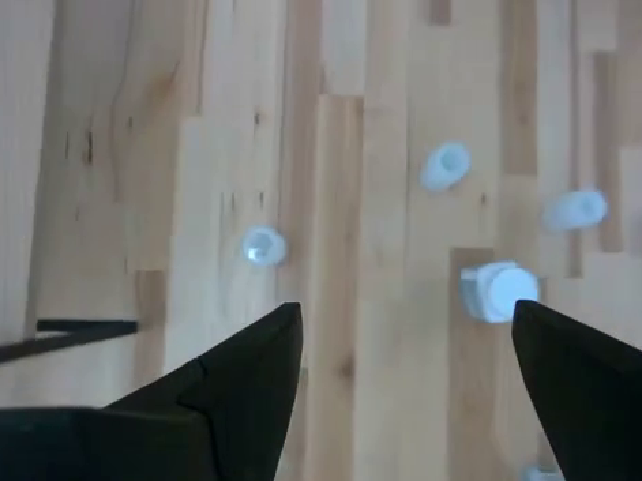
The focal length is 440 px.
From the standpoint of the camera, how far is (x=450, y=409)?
1.321 feet

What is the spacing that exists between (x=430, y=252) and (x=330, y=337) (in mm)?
124

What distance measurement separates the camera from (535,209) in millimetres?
419

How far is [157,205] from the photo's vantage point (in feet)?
1.417

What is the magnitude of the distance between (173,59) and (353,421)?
0.387 m

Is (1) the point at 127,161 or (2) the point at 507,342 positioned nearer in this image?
(2) the point at 507,342

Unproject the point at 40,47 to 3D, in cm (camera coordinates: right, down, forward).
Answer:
(-26.6, -18.5, 45.0)

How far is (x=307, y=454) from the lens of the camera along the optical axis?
0.403 metres

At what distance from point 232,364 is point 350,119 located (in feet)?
1.279

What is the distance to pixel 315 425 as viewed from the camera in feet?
1.330

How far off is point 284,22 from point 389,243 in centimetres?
24.4

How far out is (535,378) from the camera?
9.0 cm

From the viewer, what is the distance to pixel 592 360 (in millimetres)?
70

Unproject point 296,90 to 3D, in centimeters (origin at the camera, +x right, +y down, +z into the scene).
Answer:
(-2.3, -14.7, 43.9)

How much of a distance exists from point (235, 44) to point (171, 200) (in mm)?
167

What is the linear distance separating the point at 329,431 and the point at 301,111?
1.001 feet

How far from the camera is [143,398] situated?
0.064m

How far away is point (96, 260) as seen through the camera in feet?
1.405

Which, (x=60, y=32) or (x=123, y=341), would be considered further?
(x=60, y=32)

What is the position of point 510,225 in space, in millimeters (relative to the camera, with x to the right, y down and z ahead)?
(187, -15, 418)
